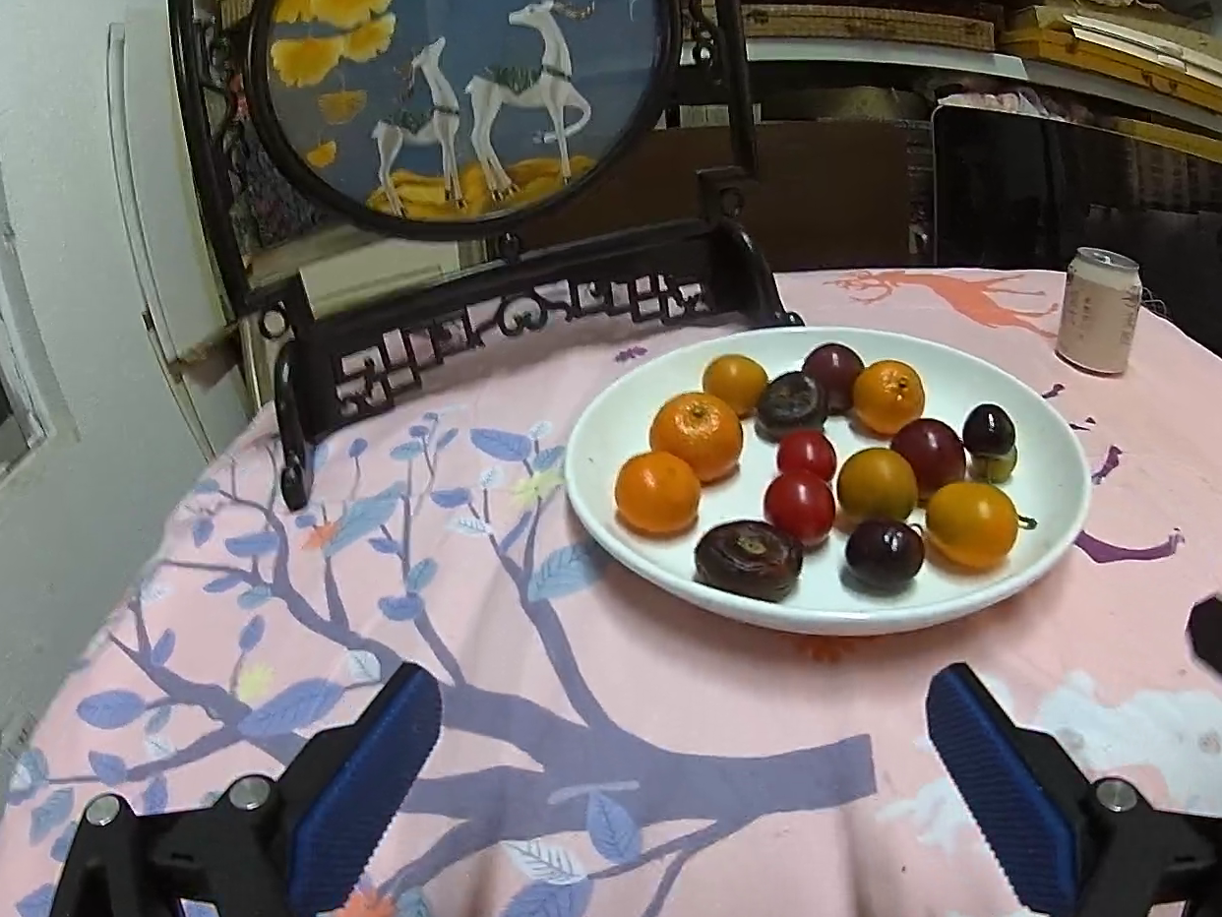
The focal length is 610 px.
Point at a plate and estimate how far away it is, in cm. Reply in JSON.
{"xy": [1050, 485], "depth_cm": 25.3}
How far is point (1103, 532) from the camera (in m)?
0.249
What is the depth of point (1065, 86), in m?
0.858
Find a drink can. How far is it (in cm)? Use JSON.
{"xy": [1104, 289], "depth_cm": 34.8}
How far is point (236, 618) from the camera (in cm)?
25.9
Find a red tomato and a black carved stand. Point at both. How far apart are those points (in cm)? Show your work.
Red tomato: at (798, 503), depth ≈ 24.4 cm
Black carved stand: at (349, 365), depth ≈ 39.2 cm
Offset in the image plane ≈ 30.8 cm
Depth offset = 39.2 - 24.4 = 14.8 cm
Total distance = √(offset in the image plane² + depth offset²) = √(30.8² + 14.8²) = 34.2 cm
